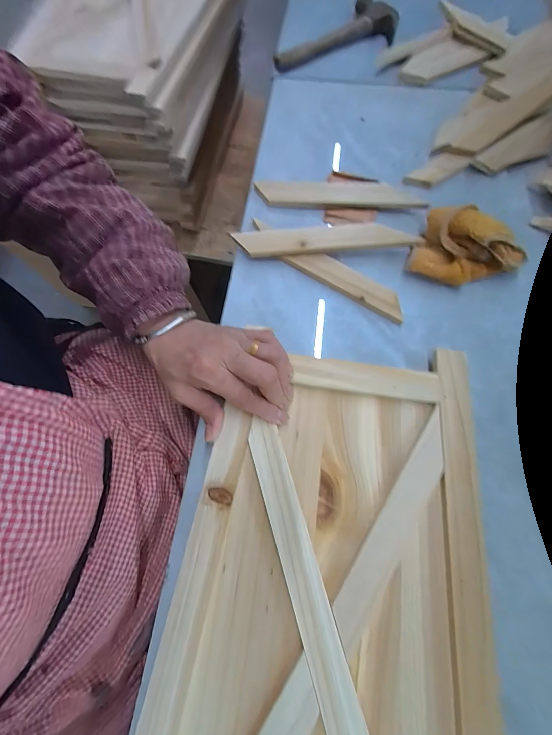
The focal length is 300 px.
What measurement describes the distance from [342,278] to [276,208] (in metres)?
0.126

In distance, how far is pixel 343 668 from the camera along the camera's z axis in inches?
8.35

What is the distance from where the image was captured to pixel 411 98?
407 millimetres

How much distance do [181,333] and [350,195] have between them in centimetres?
25.7

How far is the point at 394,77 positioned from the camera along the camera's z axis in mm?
420

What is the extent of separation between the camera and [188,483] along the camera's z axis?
27.5cm

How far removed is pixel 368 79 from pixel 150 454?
1.851 feet

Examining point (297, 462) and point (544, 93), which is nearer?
point (297, 462)

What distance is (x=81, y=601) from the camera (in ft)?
0.759

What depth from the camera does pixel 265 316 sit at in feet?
1.055

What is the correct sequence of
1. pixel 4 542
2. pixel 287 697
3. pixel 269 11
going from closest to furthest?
pixel 4 542
pixel 287 697
pixel 269 11

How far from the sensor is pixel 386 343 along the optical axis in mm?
306

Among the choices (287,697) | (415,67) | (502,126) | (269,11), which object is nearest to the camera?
(287,697)

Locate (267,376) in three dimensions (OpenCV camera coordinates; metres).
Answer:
(-0.007, 0.007, 0.233)

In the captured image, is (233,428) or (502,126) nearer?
(233,428)

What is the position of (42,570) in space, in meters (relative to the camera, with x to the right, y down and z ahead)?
(-0.119, 0.104, 0.154)

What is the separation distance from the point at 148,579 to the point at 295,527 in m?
0.158

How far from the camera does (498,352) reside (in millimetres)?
297

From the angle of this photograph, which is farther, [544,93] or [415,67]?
[415,67]

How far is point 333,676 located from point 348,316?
290 mm

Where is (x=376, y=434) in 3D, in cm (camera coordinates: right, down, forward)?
(8.8, 5.9, 26.5)

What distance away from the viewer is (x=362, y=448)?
0.863 feet

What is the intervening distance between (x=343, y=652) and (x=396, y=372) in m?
0.216
